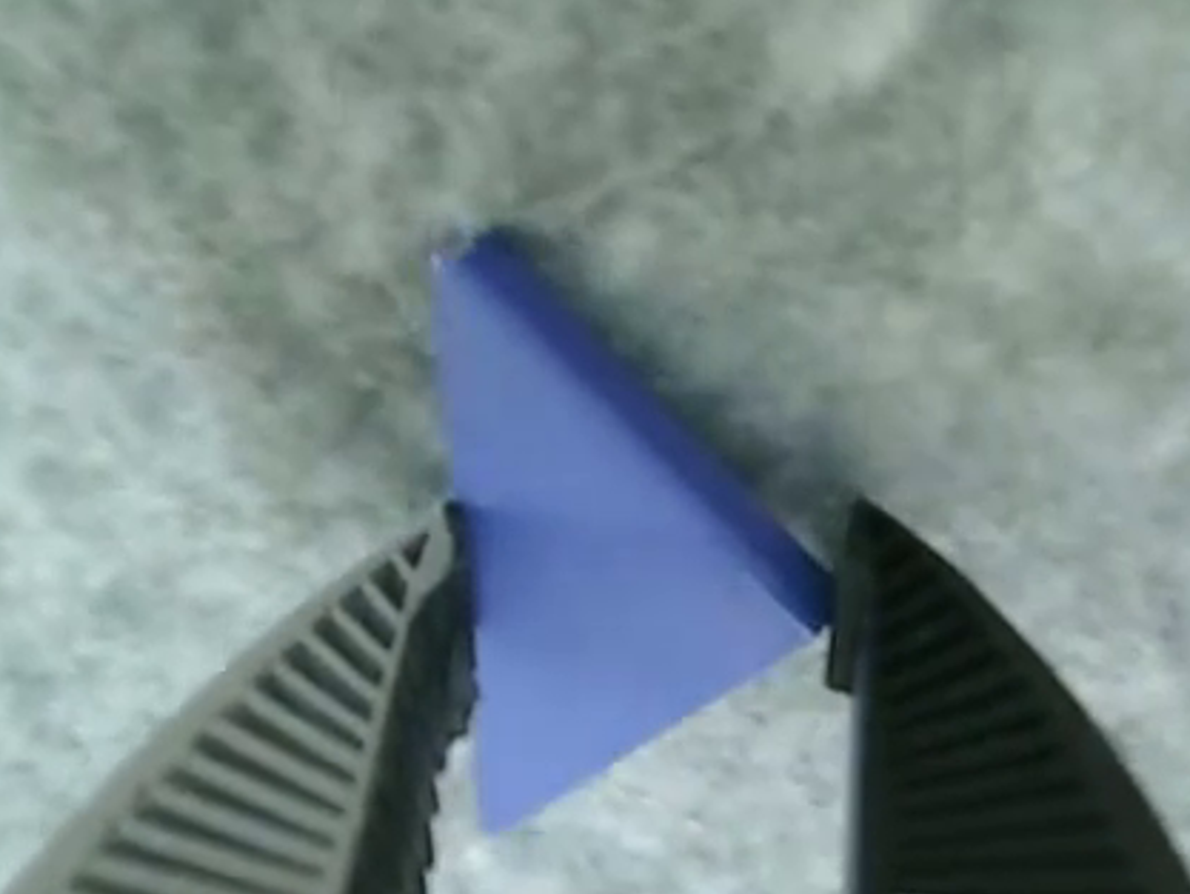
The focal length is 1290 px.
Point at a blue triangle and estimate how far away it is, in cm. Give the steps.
Position in the image: (600, 566)
Edges: (434, 346), (672, 723)
Span in the image = sqrt((672 - 434)^2 + (723 - 346)^2) = 446 px
True span ≈ 4.2 cm
Distance = focal length * true span / span in the image = 1290 * 4.2 / 446 = 12.1 cm
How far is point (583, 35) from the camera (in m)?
0.100
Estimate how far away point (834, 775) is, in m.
0.138
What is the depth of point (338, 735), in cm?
9.6
